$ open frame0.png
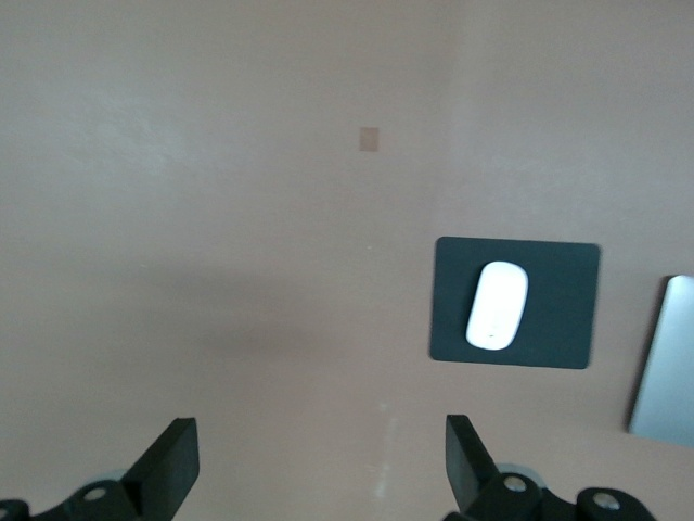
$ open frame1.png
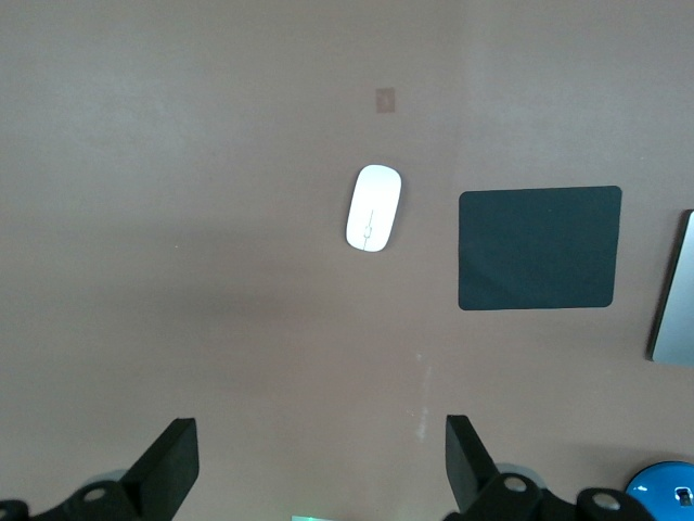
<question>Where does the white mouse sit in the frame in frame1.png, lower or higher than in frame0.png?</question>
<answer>higher</answer>
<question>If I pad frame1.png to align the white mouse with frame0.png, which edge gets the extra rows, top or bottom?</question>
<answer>top</answer>
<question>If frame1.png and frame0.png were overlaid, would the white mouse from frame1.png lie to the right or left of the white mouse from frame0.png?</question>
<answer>left</answer>
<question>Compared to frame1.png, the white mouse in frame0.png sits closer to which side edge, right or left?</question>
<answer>right</answer>
